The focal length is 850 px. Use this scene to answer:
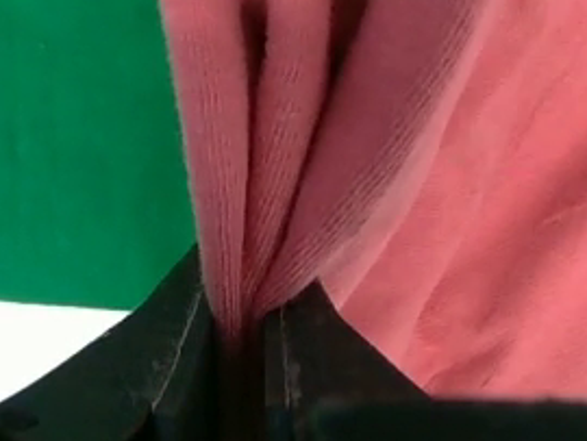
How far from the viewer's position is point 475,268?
24.5 centimetres

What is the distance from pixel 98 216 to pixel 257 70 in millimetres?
152

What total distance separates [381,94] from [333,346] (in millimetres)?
39

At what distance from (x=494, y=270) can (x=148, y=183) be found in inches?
4.11

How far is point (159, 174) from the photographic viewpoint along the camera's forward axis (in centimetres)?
25.4

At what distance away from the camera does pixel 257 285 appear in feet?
0.375

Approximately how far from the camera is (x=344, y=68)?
124mm

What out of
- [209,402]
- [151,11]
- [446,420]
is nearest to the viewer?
[446,420]

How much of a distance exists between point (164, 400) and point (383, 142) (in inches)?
2.05

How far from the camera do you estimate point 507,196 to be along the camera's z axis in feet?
0.785

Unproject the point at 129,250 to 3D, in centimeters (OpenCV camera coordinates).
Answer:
(-5.1, 0.9, 26.5)

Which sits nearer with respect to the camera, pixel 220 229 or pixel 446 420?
pixel 446 420

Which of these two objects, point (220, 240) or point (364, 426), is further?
point (220, 240)

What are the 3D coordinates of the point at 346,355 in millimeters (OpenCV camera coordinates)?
(6, 14, 93)

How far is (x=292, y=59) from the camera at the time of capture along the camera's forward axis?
0.117m

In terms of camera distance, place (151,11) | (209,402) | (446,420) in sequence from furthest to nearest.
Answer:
(151,11) → (209,402) → (446,420)

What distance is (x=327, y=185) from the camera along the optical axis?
0.381 ft

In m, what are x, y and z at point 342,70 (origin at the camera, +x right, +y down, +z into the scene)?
(0.007, -0.022, 0.124)

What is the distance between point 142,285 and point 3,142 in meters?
0.061

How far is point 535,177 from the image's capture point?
9.37 inches

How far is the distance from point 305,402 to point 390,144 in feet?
0.156

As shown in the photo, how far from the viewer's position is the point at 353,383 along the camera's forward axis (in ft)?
0.281

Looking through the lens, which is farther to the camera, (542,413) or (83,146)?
(83,146)
